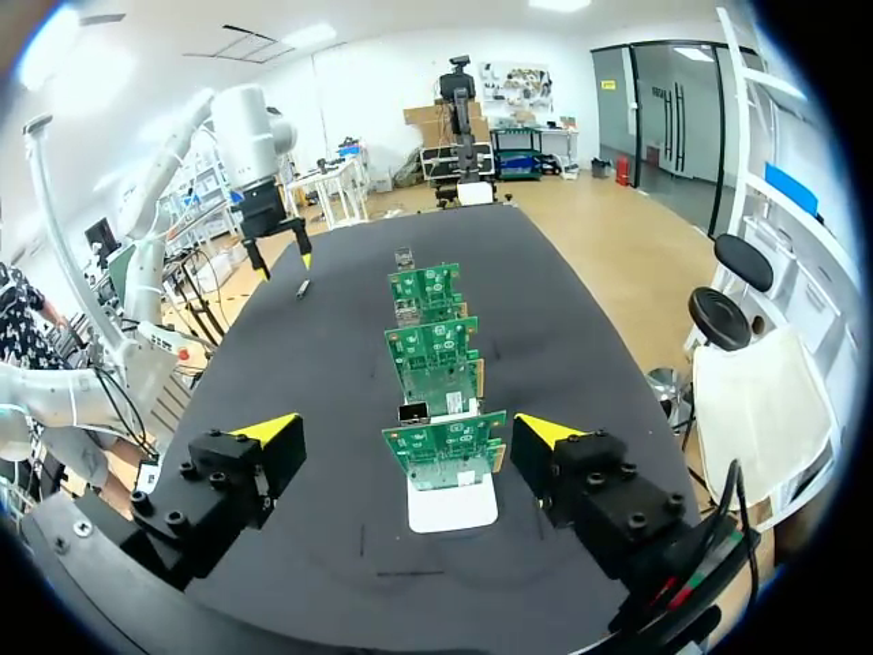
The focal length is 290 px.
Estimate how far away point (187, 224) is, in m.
2.316
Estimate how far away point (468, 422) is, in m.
0.139
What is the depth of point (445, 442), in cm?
15.2
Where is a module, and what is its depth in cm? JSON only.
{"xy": [441, 371], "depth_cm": 22.8}
